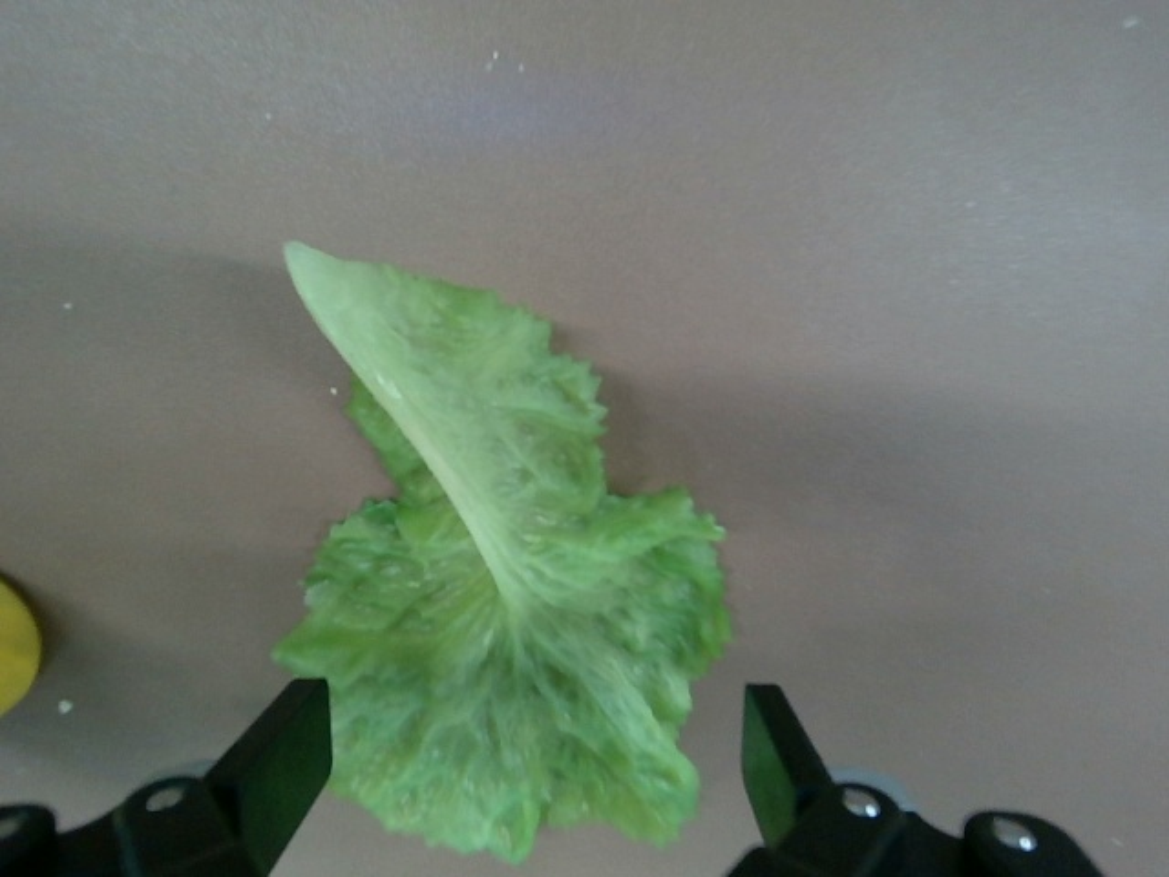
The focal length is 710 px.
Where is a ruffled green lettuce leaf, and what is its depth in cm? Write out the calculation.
Location: (503, 622)
Edge pixels: (319, 551), (719, 560)
Size in pixels = √((719 − 319)² + (560 − 551)²) = 400 px
Actual size ≈ 10.4 cm
Distance from the camera = focal length × actual size / size in pixels = 710 × 10.4 / 400 = 18.5 cm
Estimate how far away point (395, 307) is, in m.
0.143
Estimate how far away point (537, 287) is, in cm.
17.0
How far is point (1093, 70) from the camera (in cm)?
16.4
